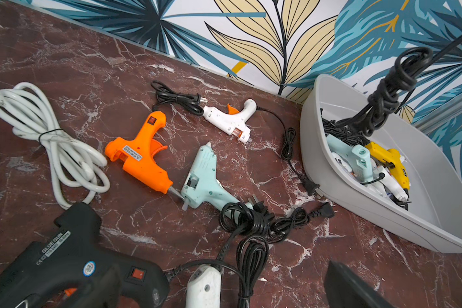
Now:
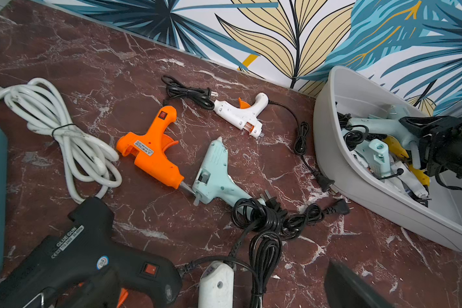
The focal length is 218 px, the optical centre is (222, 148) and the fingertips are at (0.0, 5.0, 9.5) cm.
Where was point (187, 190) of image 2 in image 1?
[175, 194]
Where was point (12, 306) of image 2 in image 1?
out of view
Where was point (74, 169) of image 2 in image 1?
[61, 174]
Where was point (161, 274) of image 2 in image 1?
[149, 279]
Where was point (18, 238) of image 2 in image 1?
[1, 245]
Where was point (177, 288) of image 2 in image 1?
[164, 292]
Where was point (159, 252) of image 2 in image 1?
[147, 257]
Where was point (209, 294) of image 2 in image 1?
[196, 298]
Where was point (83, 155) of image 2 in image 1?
[71, 160]
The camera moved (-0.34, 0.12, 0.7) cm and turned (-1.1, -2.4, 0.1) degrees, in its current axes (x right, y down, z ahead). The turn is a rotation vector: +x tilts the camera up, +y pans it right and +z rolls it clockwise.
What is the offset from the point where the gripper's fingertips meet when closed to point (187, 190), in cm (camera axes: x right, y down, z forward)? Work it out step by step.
In image 1: (175, 194)
Lens distortion: small
With the camera's turn undone = (175, 194) rotated by (1.1, 2.4, -0.1) degrees = (185, 189)
Shift in x = 185 - 187 = -2 px, too small to triangulate
Estimated depth ≈ 31.3 cm
Right of the camera ≈ -5.1 cm
Down from the camera ≈ 5.5 cm
From the fingertips = (right, down, depth) - fingertips = (-5.1, 5.5, 31.3) - (0.0, 5.0, 9.5) = (-5.1, 0.5, 21.8) cm
Between the fingers? no
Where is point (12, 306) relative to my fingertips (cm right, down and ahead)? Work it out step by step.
In image 1: out of view, so can't triangulate
Estimated depth ≈ 18.0 cm
Right of the camera ≈ -17.5 cm
Down from the camera ≈ 12.3 cm
From the fingertips = (right, down, depth) - fingertips = (-17.5, 12.3, 18.0) - (0.0, 5.0, 9.5) = (-17.5, 7.3, 8.5) cm
Between the fingers? no
